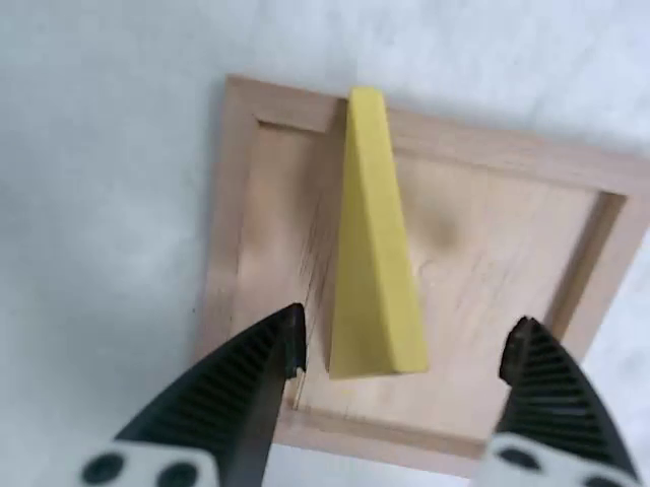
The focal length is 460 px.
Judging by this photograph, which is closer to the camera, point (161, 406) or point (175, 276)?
point (161, 406)

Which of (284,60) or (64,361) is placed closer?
(284,60)

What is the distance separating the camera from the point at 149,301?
0.560 ft

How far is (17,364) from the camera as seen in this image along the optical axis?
0.190m

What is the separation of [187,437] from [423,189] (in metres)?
0.102

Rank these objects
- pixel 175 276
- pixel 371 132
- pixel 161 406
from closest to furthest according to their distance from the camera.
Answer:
pixel 161 406, pixel 371 132, pixel 175 276

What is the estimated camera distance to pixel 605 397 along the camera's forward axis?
181 millimetres

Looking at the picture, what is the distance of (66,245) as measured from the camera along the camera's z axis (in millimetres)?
164

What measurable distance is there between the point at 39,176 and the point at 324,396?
0.131 metres

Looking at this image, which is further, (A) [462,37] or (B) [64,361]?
(B) [64,361]

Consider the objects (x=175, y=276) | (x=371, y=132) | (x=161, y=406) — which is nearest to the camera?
(x=161, y=406)

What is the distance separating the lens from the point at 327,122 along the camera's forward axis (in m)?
0.142

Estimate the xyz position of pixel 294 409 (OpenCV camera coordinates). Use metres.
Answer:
(-0.010, 0.071, 0.189)

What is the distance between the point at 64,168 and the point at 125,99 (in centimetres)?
3.3

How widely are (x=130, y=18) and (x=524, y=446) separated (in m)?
0.144

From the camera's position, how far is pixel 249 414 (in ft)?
0.294

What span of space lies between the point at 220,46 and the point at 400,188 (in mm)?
70

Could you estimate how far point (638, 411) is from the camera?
183mm

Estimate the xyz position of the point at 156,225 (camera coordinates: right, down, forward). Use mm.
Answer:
(-56, -4, 158)

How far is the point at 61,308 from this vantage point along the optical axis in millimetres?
175

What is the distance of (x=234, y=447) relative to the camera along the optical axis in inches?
3.21

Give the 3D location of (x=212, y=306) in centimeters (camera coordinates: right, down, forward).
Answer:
(-3.9, 2.6, 16.9)

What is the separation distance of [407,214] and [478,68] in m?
0.049
